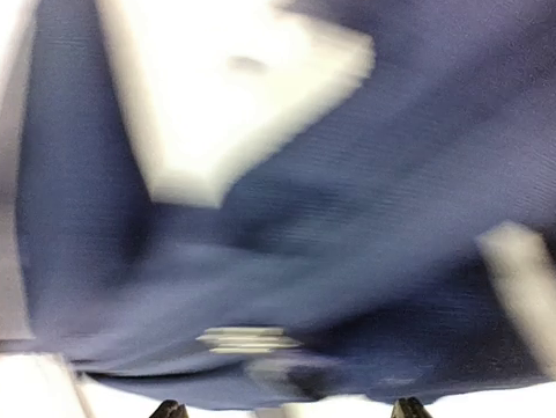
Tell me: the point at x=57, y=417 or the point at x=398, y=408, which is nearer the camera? point at x=398, y=408
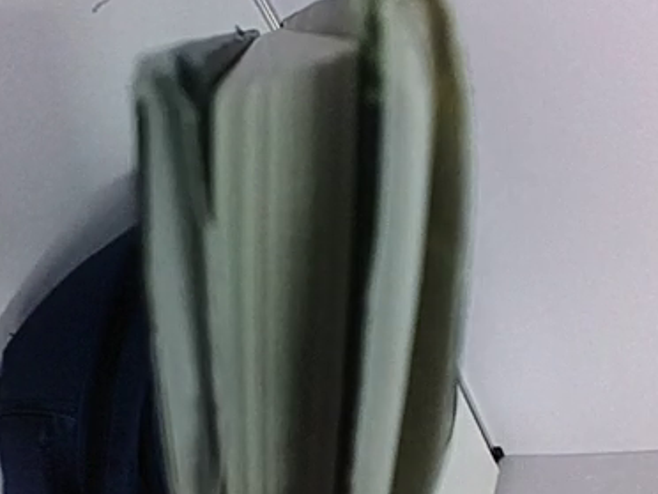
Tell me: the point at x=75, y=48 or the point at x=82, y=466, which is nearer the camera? point at x=82, y=466
